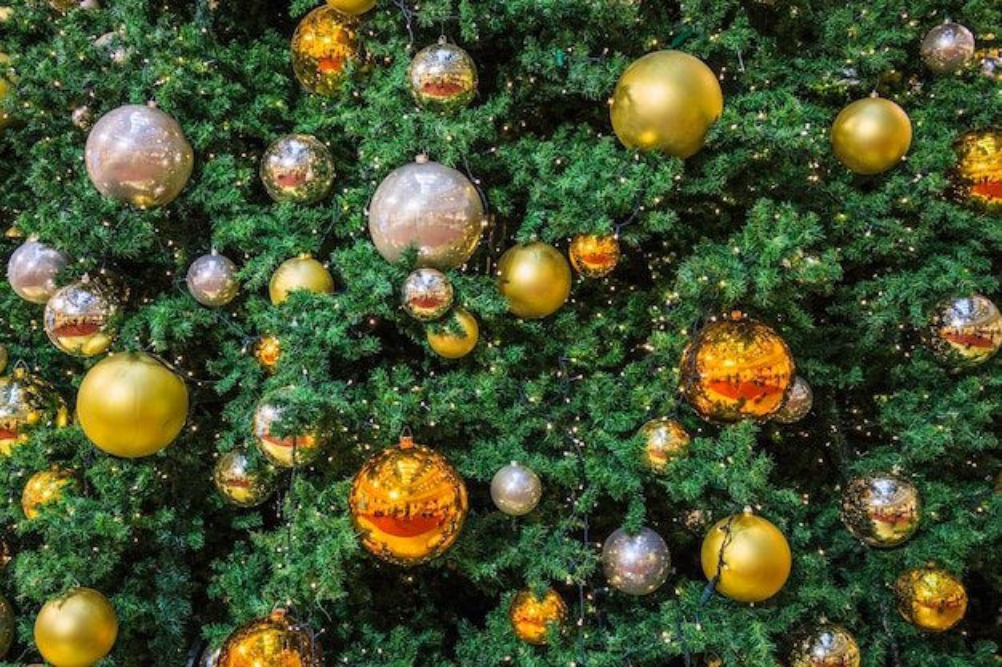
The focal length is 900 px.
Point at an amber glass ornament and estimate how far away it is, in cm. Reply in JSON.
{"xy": [408, 504], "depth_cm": 150.2}
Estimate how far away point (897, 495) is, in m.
1.775
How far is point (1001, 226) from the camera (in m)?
1.878
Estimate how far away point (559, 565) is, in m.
1.678
